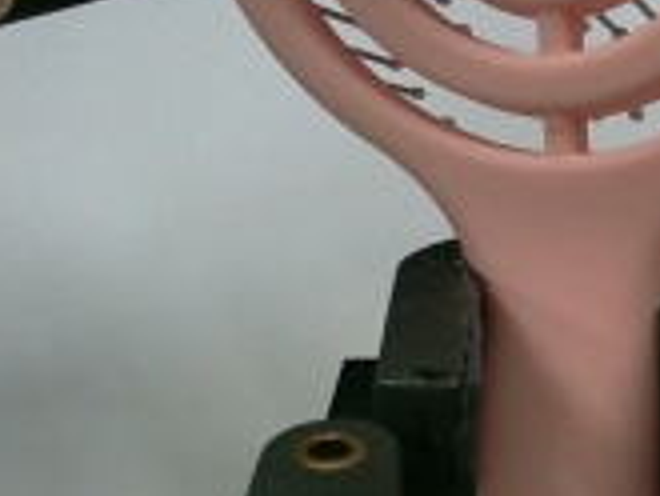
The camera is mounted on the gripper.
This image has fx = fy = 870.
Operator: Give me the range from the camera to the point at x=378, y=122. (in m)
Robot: about 0.079 m
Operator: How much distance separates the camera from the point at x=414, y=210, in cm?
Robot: about 32.8 cm
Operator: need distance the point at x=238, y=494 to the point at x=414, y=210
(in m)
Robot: about 0.131 m
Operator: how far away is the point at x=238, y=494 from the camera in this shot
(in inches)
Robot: about 9.5 in
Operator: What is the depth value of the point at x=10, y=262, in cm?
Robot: about 34.8 cm
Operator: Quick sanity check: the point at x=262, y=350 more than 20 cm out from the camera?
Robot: yes
